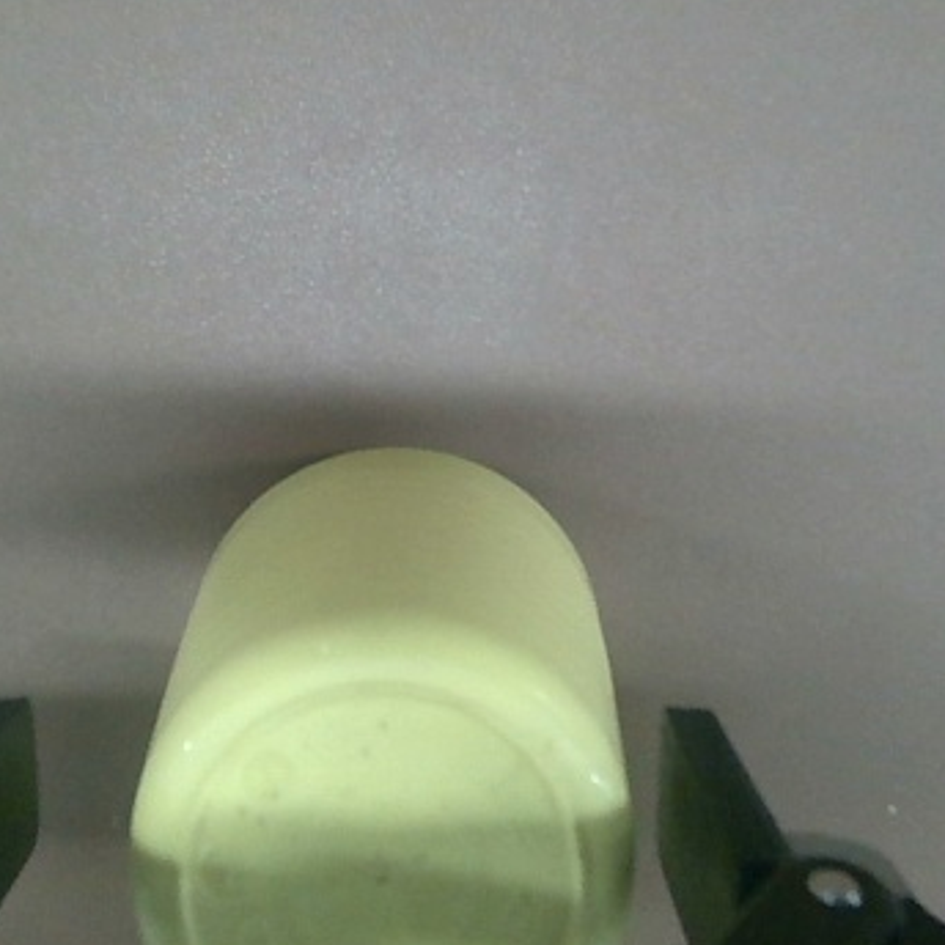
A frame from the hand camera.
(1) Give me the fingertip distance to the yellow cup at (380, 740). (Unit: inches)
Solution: The yellow cup at (380, 740) is 2.1 in away.
